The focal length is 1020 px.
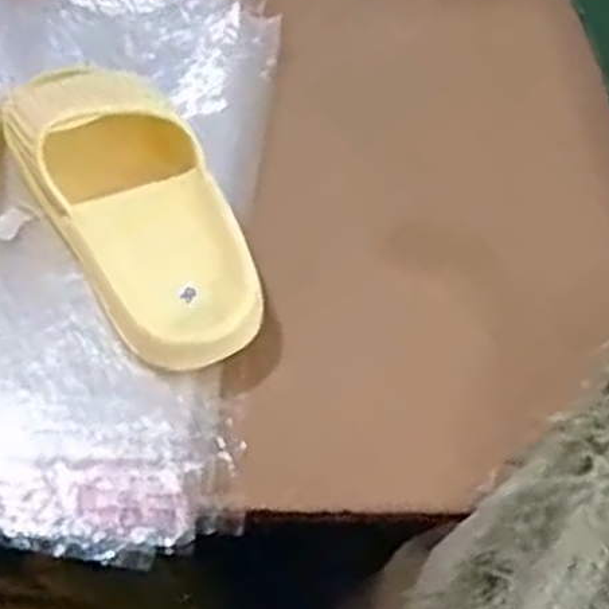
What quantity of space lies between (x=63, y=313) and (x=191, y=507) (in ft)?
0.445

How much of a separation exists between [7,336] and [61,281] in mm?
44

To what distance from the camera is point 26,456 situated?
1.641 feet

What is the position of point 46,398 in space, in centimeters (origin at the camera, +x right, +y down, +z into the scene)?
(-13.4, 4.9, 52.2)

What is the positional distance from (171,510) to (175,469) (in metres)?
0.021

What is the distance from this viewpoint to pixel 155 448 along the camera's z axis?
51.3cm

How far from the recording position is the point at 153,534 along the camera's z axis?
0.494 meters

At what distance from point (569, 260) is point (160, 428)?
0.285 meters

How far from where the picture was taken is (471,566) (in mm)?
511

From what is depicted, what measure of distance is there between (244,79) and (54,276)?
0.208m

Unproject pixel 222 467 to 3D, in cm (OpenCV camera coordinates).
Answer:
(-4.2, 8.2, 51.8)

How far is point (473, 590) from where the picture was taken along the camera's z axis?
0.509 m

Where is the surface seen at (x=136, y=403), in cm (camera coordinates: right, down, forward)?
(-8.8, 5.2, 52.8)

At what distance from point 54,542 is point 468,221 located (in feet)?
1.078

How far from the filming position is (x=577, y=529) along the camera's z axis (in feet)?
1.603

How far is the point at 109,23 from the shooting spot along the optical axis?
727 mm

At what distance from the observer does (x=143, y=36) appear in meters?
0.722

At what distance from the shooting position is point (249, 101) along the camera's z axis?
0.700 m
